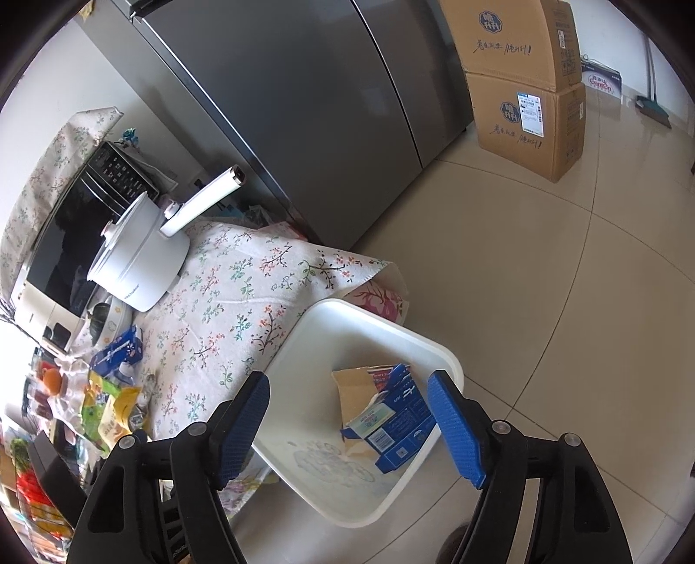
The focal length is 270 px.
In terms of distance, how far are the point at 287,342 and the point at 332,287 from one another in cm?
9.3

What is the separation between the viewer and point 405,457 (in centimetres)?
41.3

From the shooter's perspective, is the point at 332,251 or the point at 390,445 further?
the point at 390,445

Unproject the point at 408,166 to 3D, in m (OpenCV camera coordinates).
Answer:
(0.171, -0.400, 0.685)

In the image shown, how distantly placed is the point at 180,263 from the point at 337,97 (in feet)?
1.590

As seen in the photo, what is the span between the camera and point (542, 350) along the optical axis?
432 millimetres

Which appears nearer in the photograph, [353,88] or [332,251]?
[332,251]

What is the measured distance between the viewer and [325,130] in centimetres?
46.5

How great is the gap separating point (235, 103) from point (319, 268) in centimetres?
33.0

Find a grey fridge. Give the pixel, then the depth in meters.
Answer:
(304,109), 0.411 meters

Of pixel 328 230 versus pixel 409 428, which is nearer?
pixel 409 428

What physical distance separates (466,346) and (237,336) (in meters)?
0.426

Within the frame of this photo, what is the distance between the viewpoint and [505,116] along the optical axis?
1.812ft

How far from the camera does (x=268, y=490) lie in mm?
499

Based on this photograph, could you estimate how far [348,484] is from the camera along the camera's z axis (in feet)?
1.026

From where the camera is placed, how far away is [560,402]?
1.214ft

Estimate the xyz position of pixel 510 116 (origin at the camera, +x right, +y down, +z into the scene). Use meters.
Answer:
(0.478, -0.561, 0.537)

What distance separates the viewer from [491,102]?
550 mm

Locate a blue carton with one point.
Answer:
[120,352]

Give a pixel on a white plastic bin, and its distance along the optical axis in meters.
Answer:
(361, 317), 0.324 meters
